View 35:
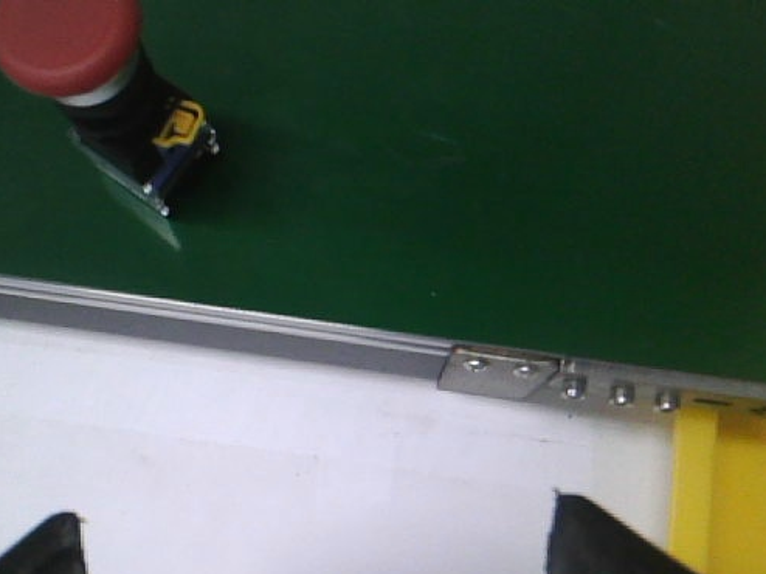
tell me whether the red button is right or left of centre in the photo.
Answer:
left
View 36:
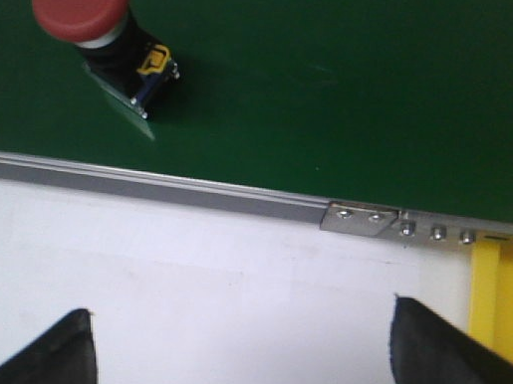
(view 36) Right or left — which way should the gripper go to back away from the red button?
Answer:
right
